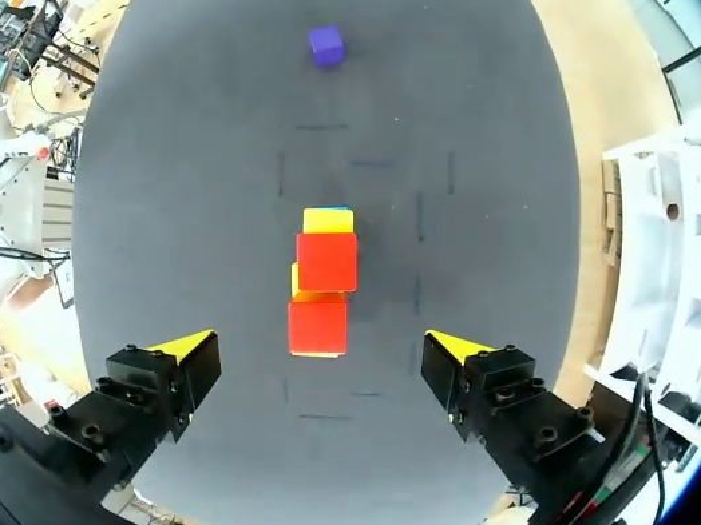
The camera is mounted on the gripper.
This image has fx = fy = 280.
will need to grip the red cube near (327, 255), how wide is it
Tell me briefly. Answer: About 1.1 inches.
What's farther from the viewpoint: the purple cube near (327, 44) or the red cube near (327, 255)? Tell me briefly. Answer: The purple cube is the more distant one.
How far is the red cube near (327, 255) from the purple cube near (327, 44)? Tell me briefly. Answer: roughly 8.4 inches
